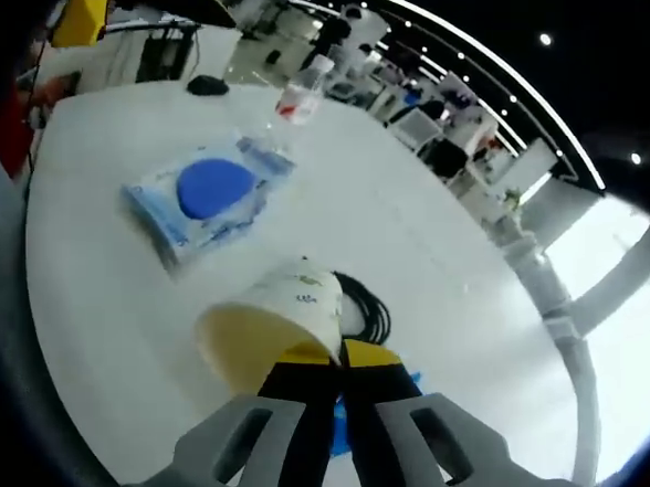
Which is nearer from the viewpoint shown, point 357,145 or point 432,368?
point 432,368

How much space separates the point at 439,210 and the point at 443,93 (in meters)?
2.842

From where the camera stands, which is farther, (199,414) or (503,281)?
(503,281)

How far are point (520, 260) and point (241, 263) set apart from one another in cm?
287.3

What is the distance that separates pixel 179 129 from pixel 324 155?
285 mm

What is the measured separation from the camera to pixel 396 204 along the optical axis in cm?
48.8

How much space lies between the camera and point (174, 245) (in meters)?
0.172

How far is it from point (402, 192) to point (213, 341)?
54.8 centimetres

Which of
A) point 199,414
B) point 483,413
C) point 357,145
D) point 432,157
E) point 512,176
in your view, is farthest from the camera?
point 512,176

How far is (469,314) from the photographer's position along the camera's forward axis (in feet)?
1.251

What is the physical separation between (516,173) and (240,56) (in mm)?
6109

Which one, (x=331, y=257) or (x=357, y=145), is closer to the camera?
(x=331, y=257)

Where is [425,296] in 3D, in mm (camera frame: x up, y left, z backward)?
(-85, -157, -341)

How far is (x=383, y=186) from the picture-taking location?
1.672 ft

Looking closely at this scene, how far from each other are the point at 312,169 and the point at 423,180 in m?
0.511

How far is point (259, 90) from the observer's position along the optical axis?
52.0cm

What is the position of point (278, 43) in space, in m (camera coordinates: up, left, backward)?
(3.825, 0.981, -3.223)

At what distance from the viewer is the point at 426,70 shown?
375.3 cm

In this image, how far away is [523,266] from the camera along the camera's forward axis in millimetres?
1868

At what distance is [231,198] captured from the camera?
0.826ft

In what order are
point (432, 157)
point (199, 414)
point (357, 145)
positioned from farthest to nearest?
1. point (432, 157)
2. point (357, 145)
3. point (199, 414)

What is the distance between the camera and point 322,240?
30.1 cm

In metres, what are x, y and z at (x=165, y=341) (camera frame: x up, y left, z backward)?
(-0.077, 0.125, -0.140)
